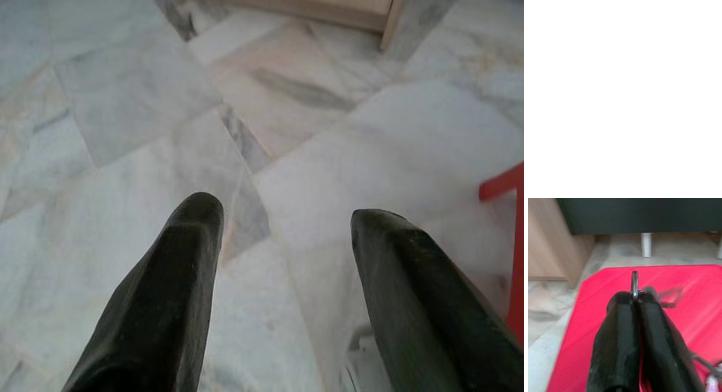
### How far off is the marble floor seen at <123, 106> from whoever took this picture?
approx. 787 mm

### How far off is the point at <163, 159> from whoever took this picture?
approx. 713 mm

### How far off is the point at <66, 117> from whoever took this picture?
approx. 792 mm

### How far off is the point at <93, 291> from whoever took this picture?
approx. 607 mm

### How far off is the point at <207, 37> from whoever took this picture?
approx. 849 mm

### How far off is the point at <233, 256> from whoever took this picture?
approx. 608 mm

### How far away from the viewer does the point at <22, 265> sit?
approx. 641 mm

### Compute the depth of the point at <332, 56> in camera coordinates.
approx. 801 mm

